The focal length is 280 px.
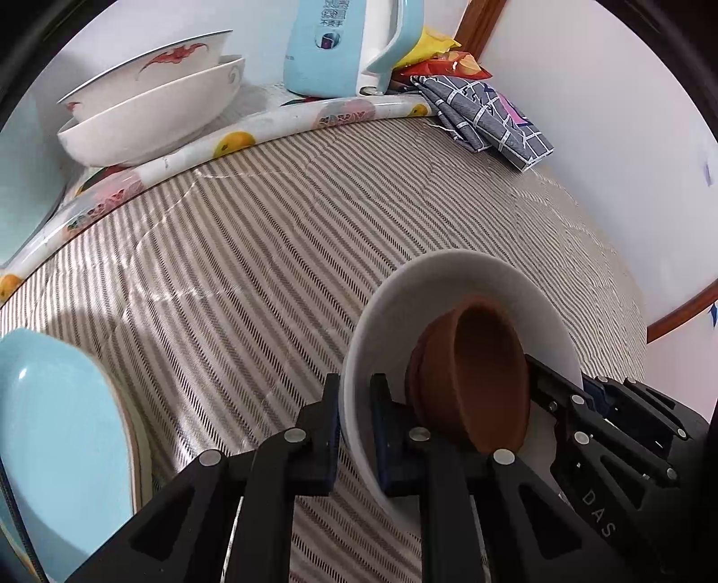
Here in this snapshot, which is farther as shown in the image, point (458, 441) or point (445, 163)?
point (445, 163)

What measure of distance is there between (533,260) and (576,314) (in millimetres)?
73

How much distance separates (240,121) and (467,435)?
27.4 centimetres

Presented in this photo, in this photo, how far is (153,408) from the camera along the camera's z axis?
0.11 m

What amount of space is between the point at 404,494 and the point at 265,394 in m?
0.09

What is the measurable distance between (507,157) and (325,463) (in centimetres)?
40.2

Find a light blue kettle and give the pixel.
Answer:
(345,45)

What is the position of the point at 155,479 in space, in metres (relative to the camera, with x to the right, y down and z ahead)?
(-0.101, 0.085, 0.093)

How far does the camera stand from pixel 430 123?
31.1 cm

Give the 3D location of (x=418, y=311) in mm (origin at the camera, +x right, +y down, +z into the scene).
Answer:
(27, 0, 115)

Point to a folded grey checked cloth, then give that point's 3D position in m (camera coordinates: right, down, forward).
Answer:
[485, 117], at (0.166, -0.246, 0.256)

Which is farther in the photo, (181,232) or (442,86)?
(442,86)

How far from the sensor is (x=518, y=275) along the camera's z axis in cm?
11.7

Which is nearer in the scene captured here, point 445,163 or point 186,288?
point 186,288

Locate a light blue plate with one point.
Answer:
[54,430]

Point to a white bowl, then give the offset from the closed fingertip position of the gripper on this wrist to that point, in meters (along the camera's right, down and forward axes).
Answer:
(453, 287), offset (0.045, -0.046, -0.011)

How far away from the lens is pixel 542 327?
0.393ft

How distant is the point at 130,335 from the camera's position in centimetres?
12.0

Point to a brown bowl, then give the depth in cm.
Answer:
[485,376], 11.7 cm

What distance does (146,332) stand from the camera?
124mm

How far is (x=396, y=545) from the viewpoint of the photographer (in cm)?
10.5

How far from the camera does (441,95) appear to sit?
0.26m
